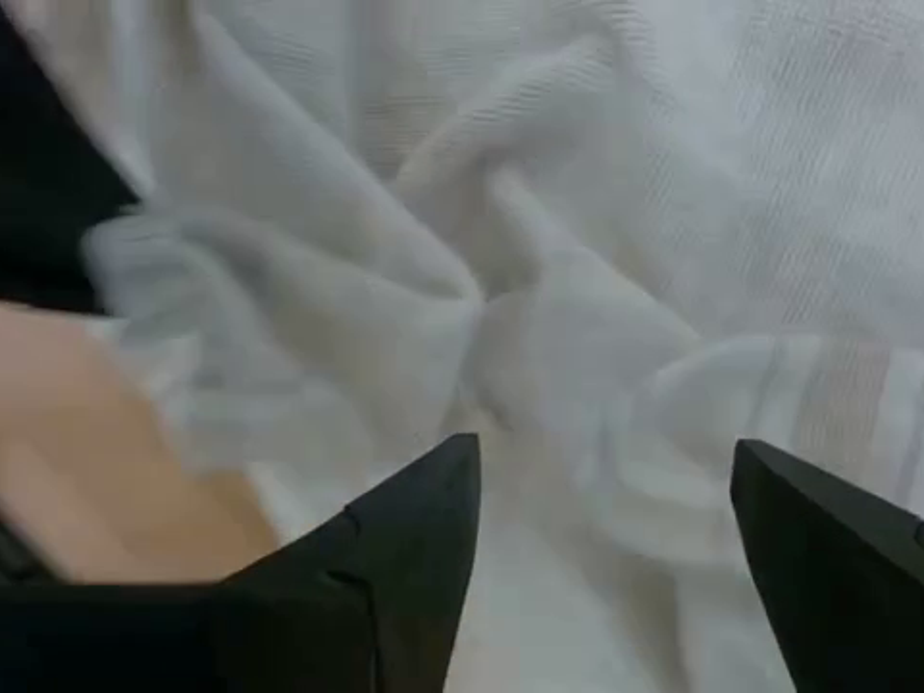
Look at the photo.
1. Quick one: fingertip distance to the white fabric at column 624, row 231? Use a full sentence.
The gap between the jaw tips and the white fabric at column 624, row 231 is about 0.081 metres.
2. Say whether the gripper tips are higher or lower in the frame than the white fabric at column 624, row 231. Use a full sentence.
In the frame, the gripper tips appear lower than the white fabric at column 624, row 231.
